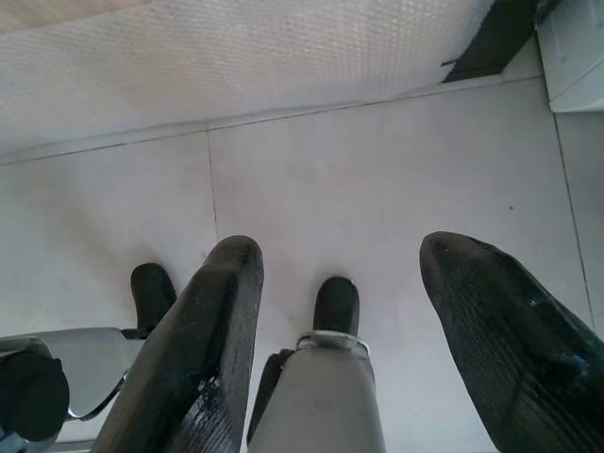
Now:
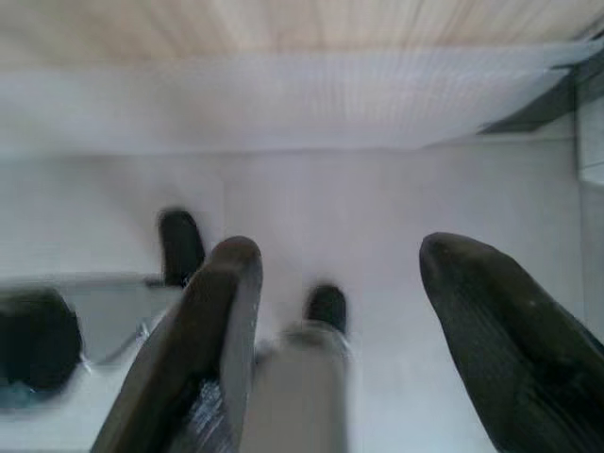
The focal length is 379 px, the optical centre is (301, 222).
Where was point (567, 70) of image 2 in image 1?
out of view
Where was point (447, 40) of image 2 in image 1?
out of view
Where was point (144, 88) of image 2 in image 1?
[88, 51]
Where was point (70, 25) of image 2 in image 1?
out of view
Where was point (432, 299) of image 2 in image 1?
on the gripper
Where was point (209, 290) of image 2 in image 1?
on the gripper
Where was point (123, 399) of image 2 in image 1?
on the gripper
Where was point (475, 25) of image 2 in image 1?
out of view
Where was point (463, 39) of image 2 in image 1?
out of view
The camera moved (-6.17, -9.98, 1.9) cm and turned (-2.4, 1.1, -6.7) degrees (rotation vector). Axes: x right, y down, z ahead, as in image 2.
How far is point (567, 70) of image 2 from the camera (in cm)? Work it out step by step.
Match in image 1: out of view, so can't triangulate
Depth by eye ≈ 34.6 cm
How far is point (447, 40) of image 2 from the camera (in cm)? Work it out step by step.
Match in image 1: out of view, so can't triangulate
Depth by eye ≈ 30.1 cm
